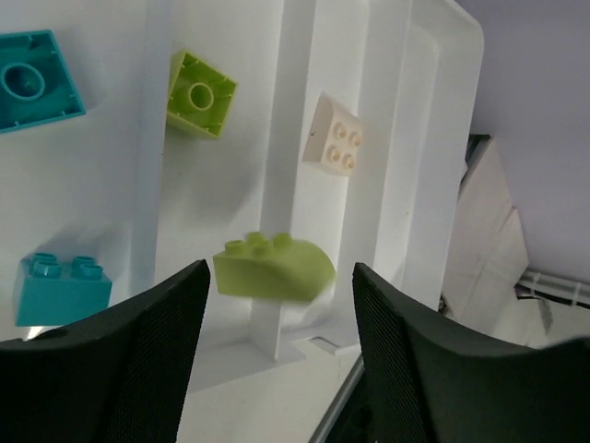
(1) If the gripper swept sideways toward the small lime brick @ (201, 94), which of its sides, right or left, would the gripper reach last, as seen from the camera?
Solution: left
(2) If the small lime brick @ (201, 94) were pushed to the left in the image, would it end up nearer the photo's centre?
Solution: no
